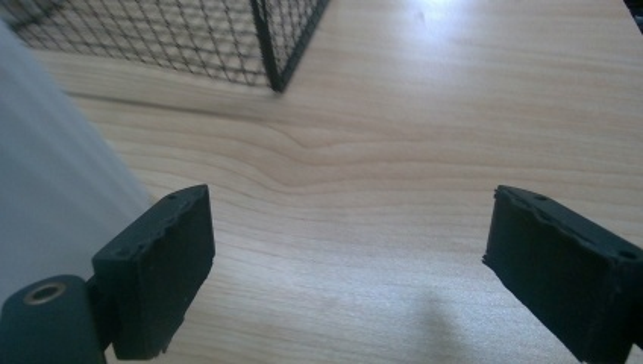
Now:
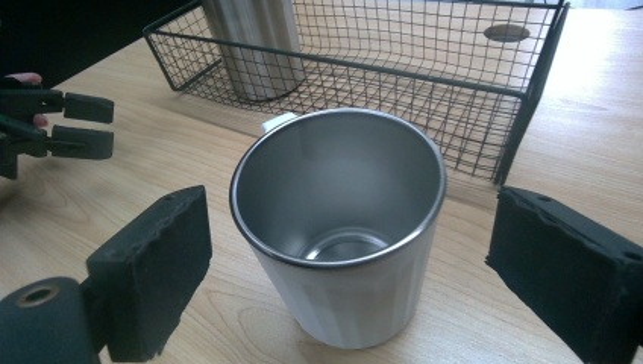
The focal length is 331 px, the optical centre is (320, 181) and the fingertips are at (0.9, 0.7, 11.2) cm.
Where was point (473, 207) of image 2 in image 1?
[247, 121]
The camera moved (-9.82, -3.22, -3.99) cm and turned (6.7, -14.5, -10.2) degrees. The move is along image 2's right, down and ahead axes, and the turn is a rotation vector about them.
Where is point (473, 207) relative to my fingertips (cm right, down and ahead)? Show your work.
In image 1: (247, 121)
Lens distortion: small
With the camera's turn undone = (247, 121) rotated by (-6.7, 14.5, 10.2) degrees = (340, 157)
Disparity in x = 340 - 473 = -133 px
Pixels from centre = 340 - 320 = 20 px
Depth = (focal length * move right - pixels from centre * move ahead) / disparity = (331 * (-9.82) - 20 * (-3.99)) / (-133) = (-3250.42 - (-79.8)) / (-133) = -3170.62 / (-133) = 23.8 cm
Right of the camera = (x - centre x) * depth / focal length = (473 - 320) * 23.8 / 331 = 11.0 cm
Down from the camera = (y - centre y) * depth / focal length = (207 - 181) * 23.8 / 331 = 1.9 cm
Offset = (right, down, depth) - fingertips = (11.0, 1.9, 23.8) - (0.9, 0.7, 11.2) = (10.1, 1.2, 12.6) cm
Between the fingers? no
